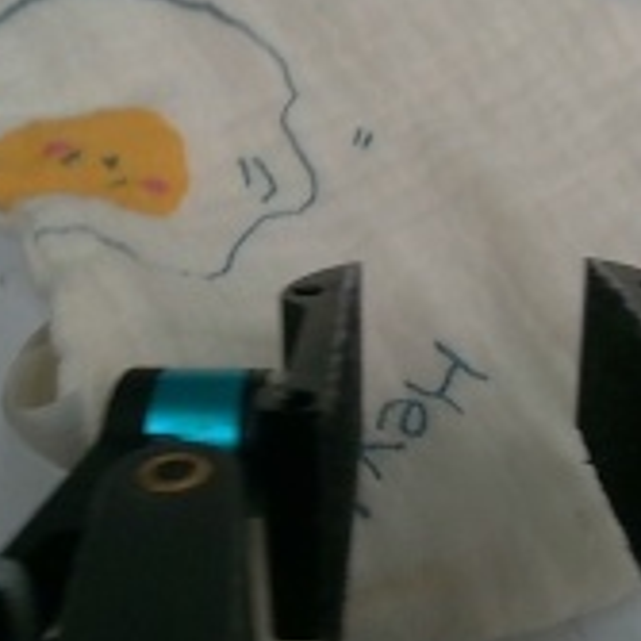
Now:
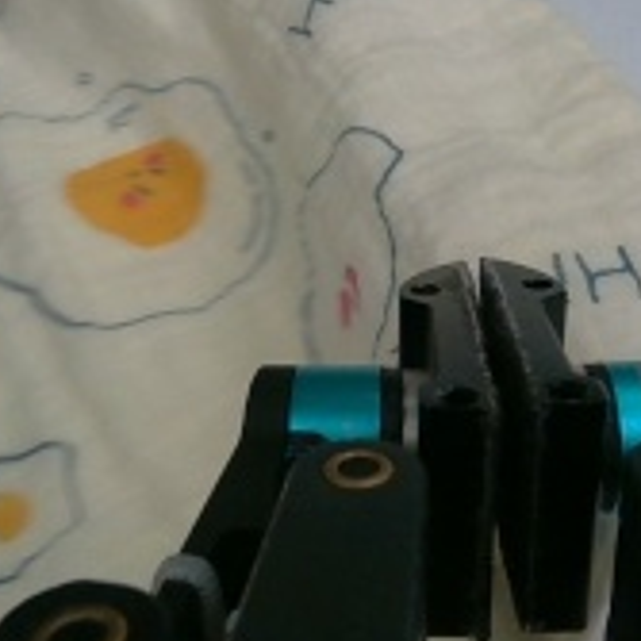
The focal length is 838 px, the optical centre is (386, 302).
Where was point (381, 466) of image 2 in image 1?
on the gripper
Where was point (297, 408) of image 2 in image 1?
on the gripper
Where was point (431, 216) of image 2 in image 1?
out of view
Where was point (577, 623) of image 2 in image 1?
on the gripper
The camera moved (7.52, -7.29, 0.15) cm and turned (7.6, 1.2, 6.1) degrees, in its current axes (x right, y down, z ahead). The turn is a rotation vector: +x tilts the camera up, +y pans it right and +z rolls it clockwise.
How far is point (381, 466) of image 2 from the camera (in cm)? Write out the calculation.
Same point in image 1: it moves with the camera, so can't triangulate
Estimated depth ≈ 7.2 cm
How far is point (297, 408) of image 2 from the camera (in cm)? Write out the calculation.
Same point in image 1: it moves with the camera, so can't triangulate
Estimated depth ≈ 8.6 cm
